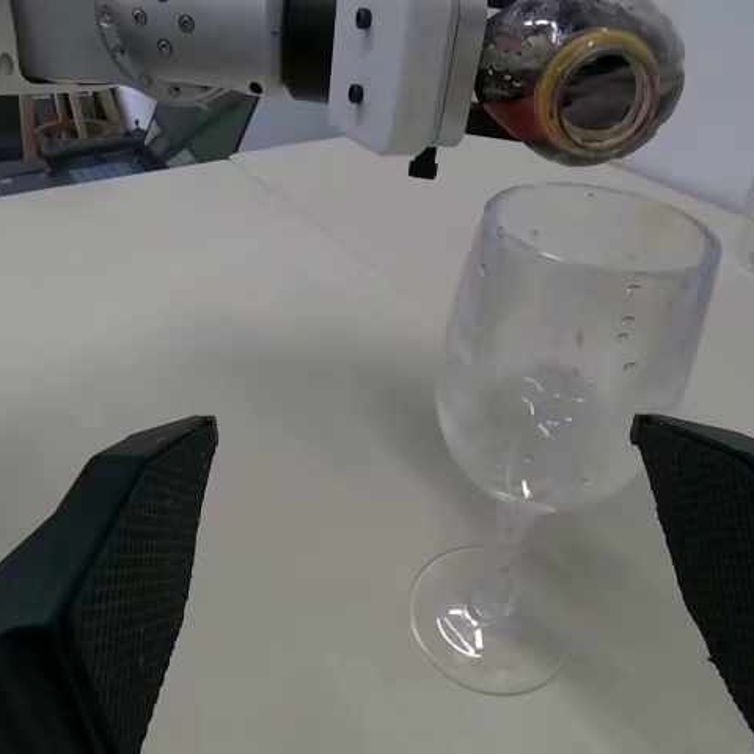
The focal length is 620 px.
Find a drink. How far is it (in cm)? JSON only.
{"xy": [608, 46], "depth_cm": 15.3}
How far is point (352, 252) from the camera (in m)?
0.515
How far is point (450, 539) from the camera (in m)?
0.285
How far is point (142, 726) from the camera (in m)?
0.071
